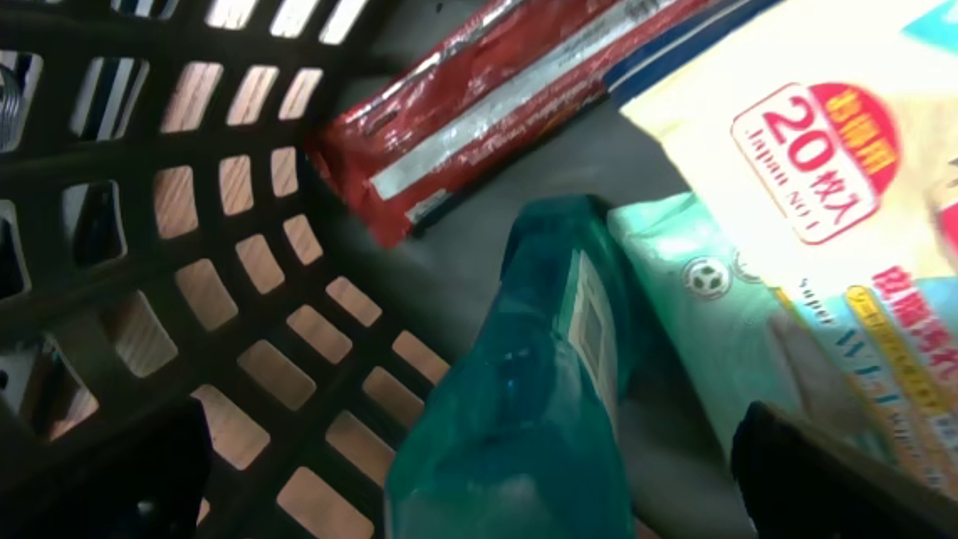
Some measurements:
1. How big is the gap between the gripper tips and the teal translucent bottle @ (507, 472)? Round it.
2 centimeters
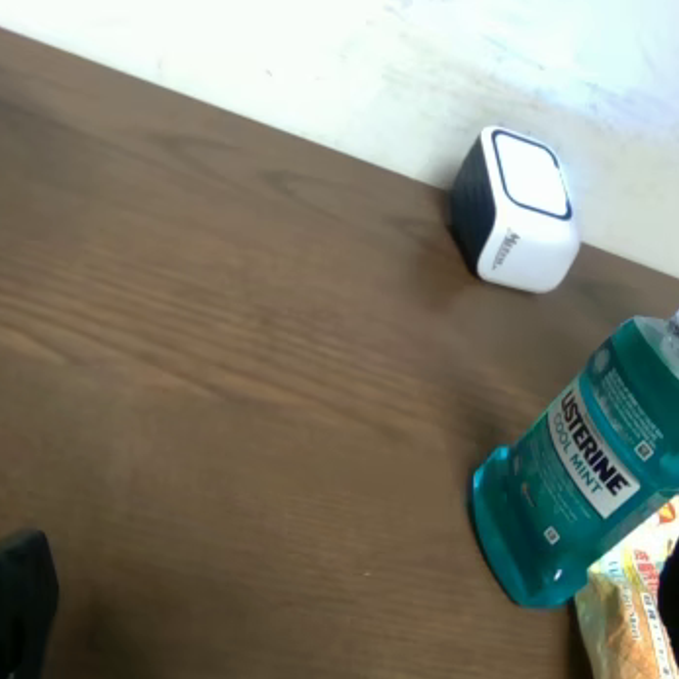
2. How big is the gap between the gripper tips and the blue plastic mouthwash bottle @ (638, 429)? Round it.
18 centimeters
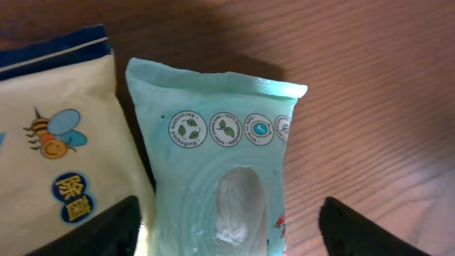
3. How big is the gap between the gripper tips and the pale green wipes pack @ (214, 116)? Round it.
4 centimeters
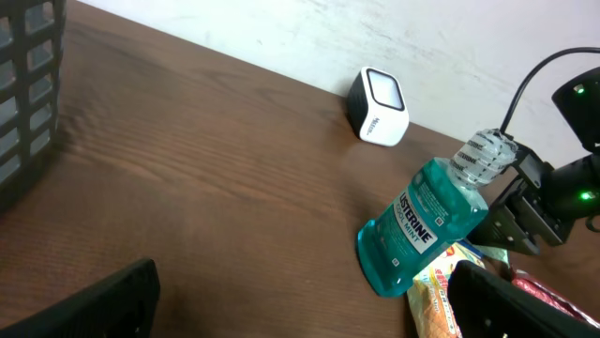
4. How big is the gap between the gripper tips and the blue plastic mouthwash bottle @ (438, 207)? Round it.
18 centimeters
